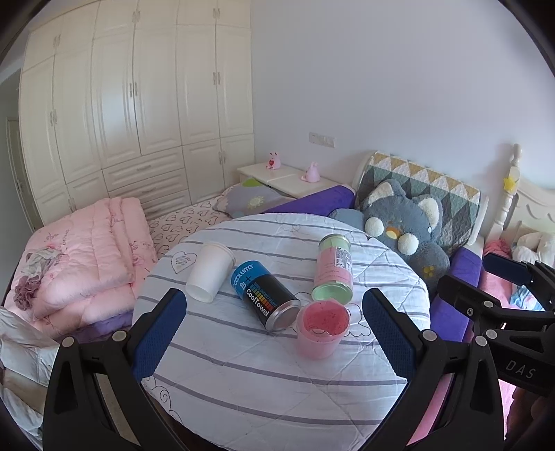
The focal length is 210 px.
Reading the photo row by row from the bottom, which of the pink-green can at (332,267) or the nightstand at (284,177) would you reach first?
The pink-green can.

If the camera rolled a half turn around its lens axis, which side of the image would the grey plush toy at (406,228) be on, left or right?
Left.

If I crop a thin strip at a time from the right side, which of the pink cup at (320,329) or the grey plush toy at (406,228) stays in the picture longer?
The pink cup.

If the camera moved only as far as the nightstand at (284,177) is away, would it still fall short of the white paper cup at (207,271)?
No.

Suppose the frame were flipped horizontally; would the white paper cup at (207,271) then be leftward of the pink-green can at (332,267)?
No.

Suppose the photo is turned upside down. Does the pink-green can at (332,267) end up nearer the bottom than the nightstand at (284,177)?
No.

